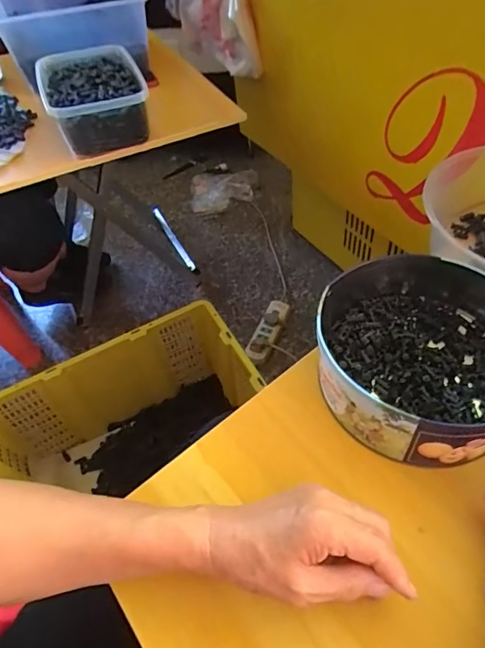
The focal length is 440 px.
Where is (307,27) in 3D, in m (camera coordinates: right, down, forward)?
(0.151, -0.688, 0.973)

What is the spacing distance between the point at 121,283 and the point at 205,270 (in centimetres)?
24.4

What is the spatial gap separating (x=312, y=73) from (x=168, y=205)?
0.67m

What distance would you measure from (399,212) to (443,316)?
82.2 cm

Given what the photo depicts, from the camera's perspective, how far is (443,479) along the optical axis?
370mm

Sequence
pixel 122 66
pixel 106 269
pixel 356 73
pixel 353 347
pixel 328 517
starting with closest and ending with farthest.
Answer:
pixel 328 517 < pixel 353 347 < pixel 122 66 < pixel 356 73 < pixel 106 269

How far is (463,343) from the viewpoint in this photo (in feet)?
1.42

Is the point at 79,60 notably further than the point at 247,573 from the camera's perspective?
Yes

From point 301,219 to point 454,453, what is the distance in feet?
3.61

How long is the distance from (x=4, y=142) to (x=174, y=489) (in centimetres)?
70.5

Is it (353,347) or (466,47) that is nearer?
(353,347)

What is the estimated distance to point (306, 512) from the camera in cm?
30.6

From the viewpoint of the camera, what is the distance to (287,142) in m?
1.36

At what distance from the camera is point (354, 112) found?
4.035 ft

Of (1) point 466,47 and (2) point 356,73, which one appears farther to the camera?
(2) point 356,73

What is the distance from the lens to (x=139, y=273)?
4.296 feet

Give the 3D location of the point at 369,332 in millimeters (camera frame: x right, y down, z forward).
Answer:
(133, 8, 448)

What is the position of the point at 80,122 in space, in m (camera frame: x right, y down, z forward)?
(-0.254, -0.319, 0.694)

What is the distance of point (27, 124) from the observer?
82.9 centimetres

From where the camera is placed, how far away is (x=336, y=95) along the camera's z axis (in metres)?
1.18

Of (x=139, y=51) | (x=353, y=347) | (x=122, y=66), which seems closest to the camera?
(x=353, y=347)

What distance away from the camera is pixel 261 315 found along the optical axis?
1.17 metres

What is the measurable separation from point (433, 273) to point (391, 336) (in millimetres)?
112
